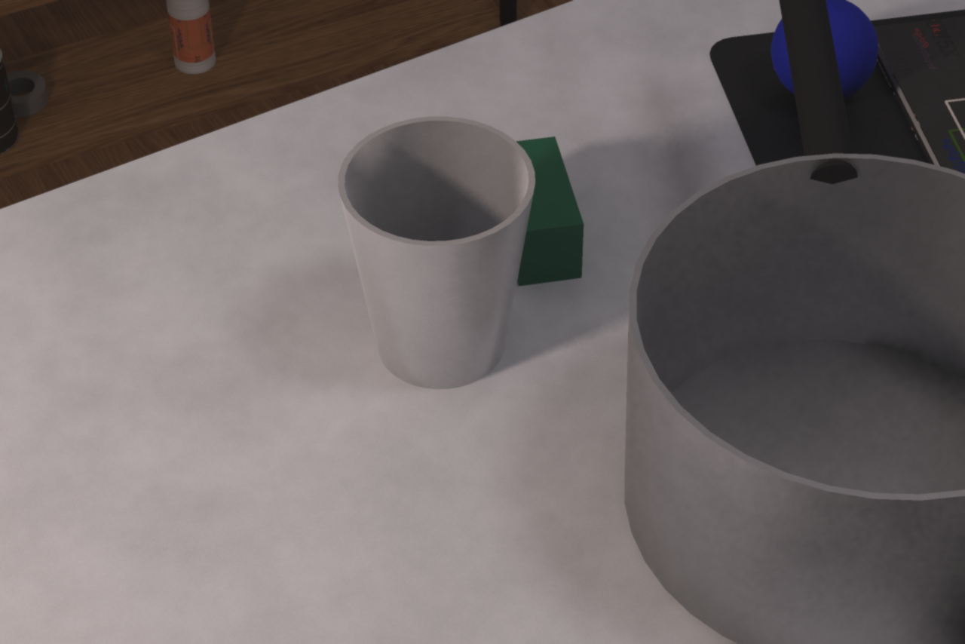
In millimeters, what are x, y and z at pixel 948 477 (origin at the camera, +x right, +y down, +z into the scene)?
(208, 70, 924)

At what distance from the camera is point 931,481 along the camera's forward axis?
3.025 ft

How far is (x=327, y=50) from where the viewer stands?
89.24 inches

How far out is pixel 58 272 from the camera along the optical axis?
1029mm

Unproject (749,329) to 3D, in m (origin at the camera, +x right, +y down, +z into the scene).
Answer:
(0.126, 0.003, 0.972)

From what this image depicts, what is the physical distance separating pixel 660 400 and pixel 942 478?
17.9 cm

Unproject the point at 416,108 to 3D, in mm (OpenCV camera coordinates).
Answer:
(-36, -116, 1119)

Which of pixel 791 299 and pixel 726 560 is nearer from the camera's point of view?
pixel 726 560

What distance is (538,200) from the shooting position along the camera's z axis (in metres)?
1.010

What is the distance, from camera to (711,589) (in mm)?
853

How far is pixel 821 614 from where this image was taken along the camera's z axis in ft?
2.716

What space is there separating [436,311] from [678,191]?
7.88 inches

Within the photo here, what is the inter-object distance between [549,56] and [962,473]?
359mm

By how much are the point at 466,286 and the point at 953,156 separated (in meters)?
0.304

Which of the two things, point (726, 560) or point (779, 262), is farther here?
point (779, 262)

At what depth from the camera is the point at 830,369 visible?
97.1 cm

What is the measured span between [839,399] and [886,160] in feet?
0.389

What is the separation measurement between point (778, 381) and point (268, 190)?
0.944 feet

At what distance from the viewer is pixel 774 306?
0.966 m

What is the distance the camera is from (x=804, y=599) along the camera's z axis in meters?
0.823
